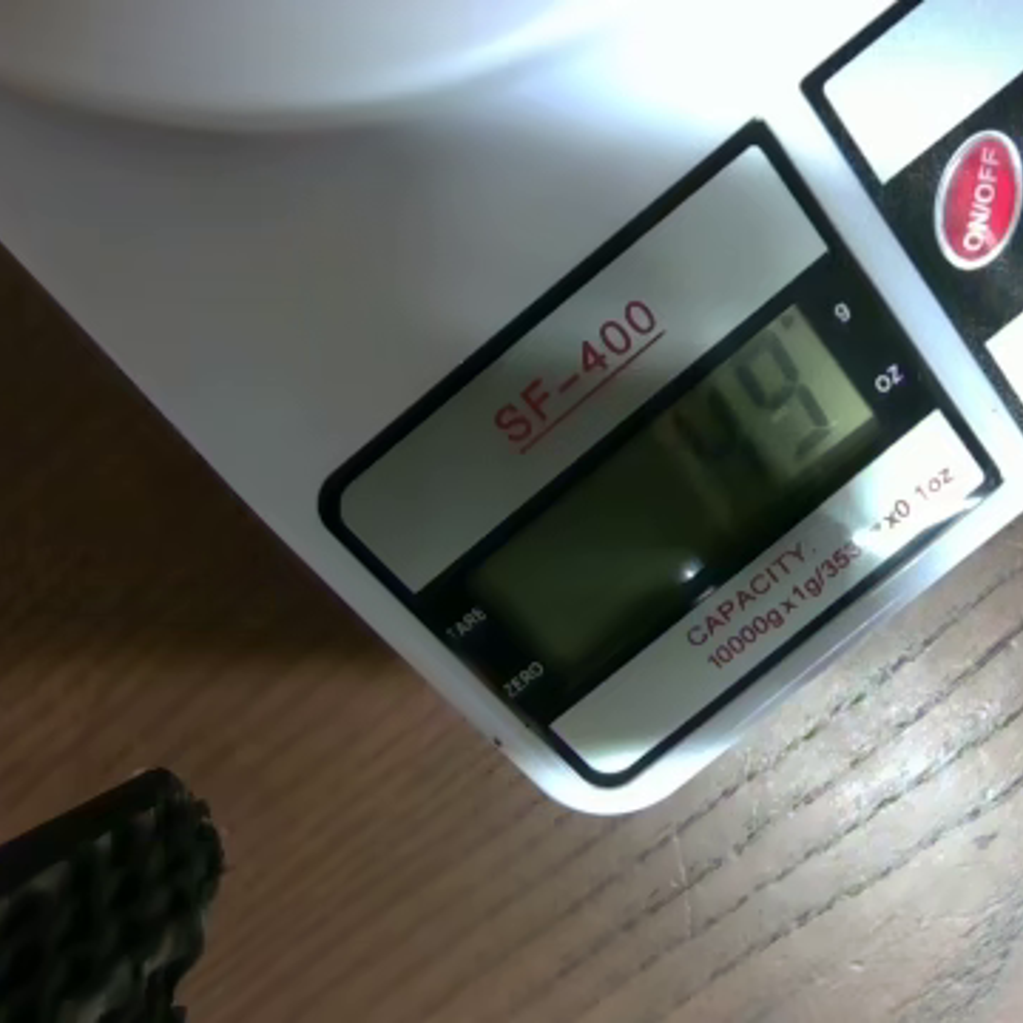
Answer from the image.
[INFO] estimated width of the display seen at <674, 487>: 2.2 cm
